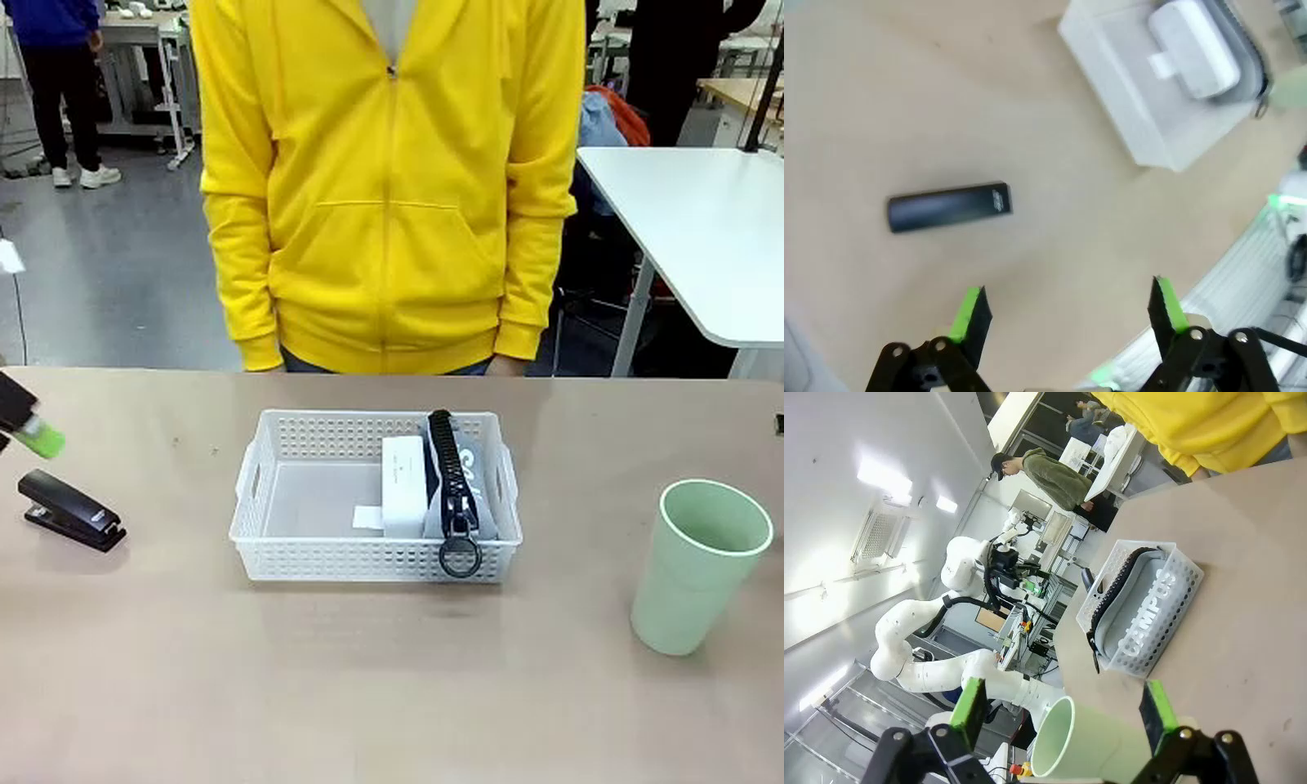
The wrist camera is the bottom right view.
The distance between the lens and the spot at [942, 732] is 8.9 cm.
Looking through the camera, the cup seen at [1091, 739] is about 23.6 cm away.
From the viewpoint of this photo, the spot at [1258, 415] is 34.9 cm away.
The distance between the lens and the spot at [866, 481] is 205.2 cm.
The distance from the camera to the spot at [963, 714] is 10.2 cm.
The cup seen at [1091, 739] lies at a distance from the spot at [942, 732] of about 18.3 cm.
